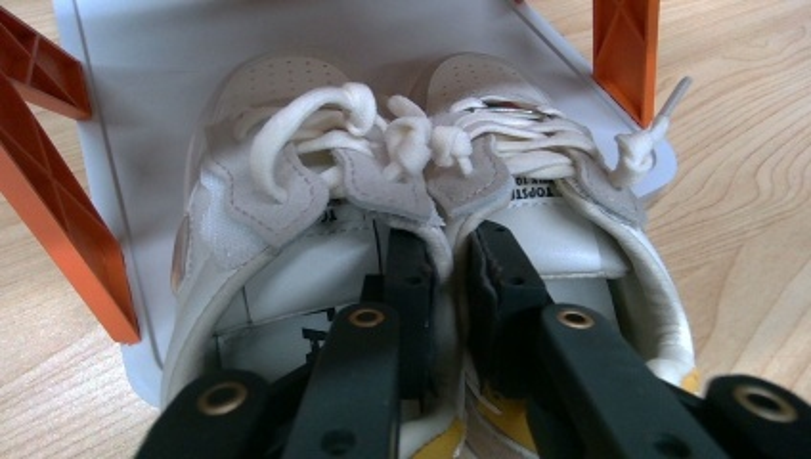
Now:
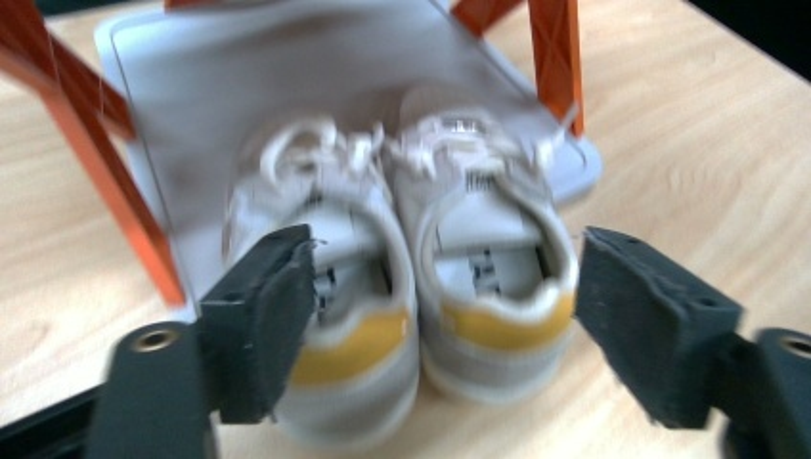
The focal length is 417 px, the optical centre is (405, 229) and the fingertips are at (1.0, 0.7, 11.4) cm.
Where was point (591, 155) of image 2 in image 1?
[663, 151]
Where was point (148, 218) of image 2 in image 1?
[94, 224]
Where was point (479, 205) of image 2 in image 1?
[534, 218]
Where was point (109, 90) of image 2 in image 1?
[56, 52]
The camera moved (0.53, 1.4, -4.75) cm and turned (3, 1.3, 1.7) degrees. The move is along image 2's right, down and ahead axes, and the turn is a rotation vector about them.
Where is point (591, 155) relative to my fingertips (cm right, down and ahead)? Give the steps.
Same point in image 1: (663, 151)
Lens distortion: small
Corrected for the turn = (663, 151) rotated by (-3, -1.3, -1.7) degrees = (646, 167)
Shift in x = 646 - 591 = 55 px
Pixels from centre = 646 - 405 = 241 px
Depth = (focal length * move right - pixels from centre * move ahead) / shift = (417 * 0.53 - 241 * (-4.75)) / 55 = (221.01 - (-1144.75)) / 55 = 1365.76 / 55 = 24.8 cm
Right of the camera = (x - centre x) * depth / focal length = (591 - 405) * 24.8 / 417 = 11.1 cm
Down from the camera = (y - centre y) * depth / focal length = (155 - 229) * 24.8 / 417 = -4.4 cm
From the fingertips = (right, down, depth) - fingertips = (11.1, -4.4, 24.8) - (1.0, 0.7, 11.4) = (10.1, -5.1, 13.4) cm
Between the fingers? no
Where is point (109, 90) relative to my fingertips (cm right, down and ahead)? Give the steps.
Same point in image 1: (56, 52)
Lens distortion: small
Corrected for the turn = (56, 52) rotated by (-3, -1.3, -1.7) degrees = (42, 85)
Shift in x = 42 - 109 = -67 px
Pixels from centre = 42 - 405 = -363 px
Depth = (focal length * move right - pixels from centre * move ahead) / shift = (417 * 0.53 - (-363) * (-4.75)) / (-67) = (221.01 - 1724.25) / (-67) = -1503.24 / (-67) = 22.4 cm
Right of the camera ≈ -16.1 cm
Down from the camera ≈ -7.6 cm
From the fingertips = (right, down, depth) - fingertips = (-16.1, -7.6, 22.4) - (1.0, 0.7, 11.4) = (-17.1, -8.3, 11.0) cm
Between the fingers? no
